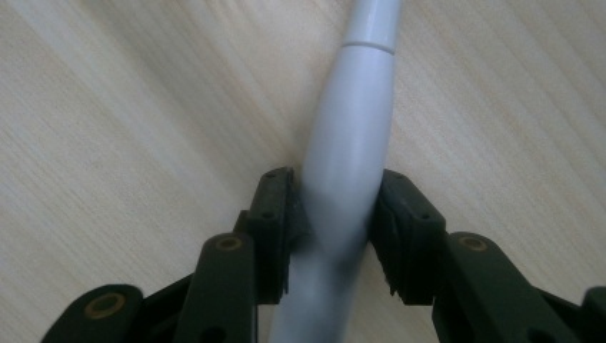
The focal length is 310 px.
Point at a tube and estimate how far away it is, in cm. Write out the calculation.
Location: (343, 163)
Opposite edges: (303, 165), (380, 180)
Size in the image = √((380 − 303)² + (180 − 165)²) = 78 px
Real size ≈ 2.2 cm
Distance = focal length × real size ÷ size in the image = 310 × 2.2 ÷ 78 = 8.7 cm
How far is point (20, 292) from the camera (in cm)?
12.1
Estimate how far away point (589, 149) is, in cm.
11.2
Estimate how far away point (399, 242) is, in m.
0.076
